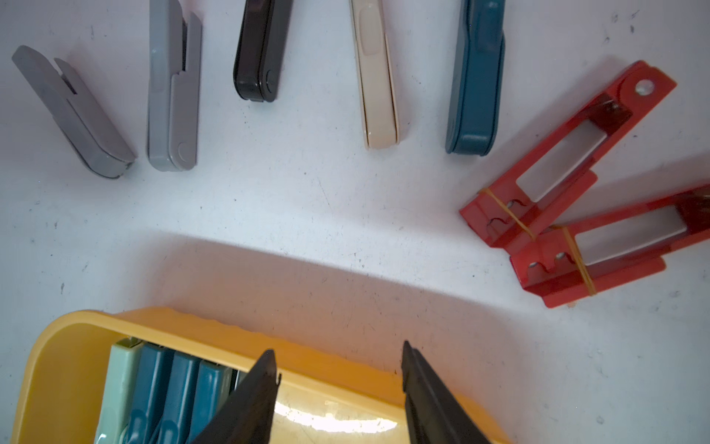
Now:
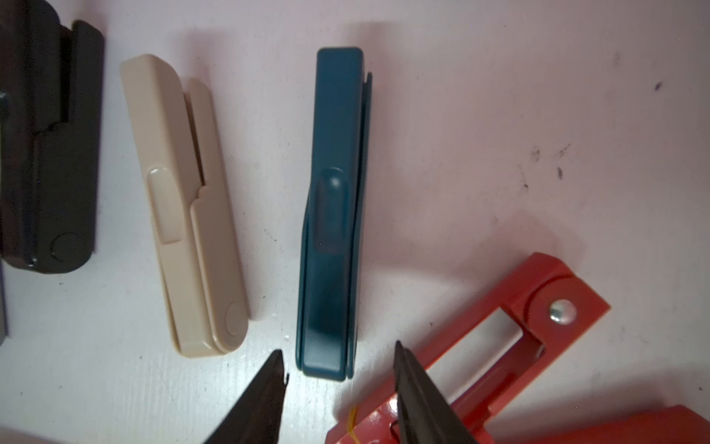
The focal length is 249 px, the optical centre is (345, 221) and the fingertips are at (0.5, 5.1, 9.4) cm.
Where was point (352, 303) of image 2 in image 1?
[498, 95]
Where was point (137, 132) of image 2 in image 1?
out of view
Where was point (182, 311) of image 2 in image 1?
[374, 105]
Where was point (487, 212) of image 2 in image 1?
[579, 57]
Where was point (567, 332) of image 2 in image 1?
[647, 100]
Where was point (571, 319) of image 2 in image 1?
[650, 91]
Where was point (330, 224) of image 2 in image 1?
[484, 41]
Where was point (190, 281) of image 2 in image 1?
[383, 82]
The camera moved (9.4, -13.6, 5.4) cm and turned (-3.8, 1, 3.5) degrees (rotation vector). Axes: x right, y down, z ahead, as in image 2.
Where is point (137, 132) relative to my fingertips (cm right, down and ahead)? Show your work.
In image 1: out of view, so can't triangulate
Depth ≈ 12.0 cm
Right of the camera ≈ -10.1 cm
Down from the camera ≈ -4.0 cm
Offset = (right, down, depth) - fingertips = (-10.1, -4.0, 12.0) - (0.5, 5.1, 9.4) = (-10.6, -9.1, 2.6) cm
Between the fingers? no
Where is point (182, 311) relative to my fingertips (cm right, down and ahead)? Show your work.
In image 1: (374, 105)
Lens distortion: small, but non-square pixels can throw off triangulation
Depth ≈ 12.5 cm
Right of the camera ≈ -8.2 cm
Down from the camera ≈ 4.2 cm
Offset = (right, down, depth) - fingertips = (-8.2, 4.2, 12.5) - (0.5, 5.1, 9.4) = (-8.7, -0.9, 3.1) cm
Between the fingers? no
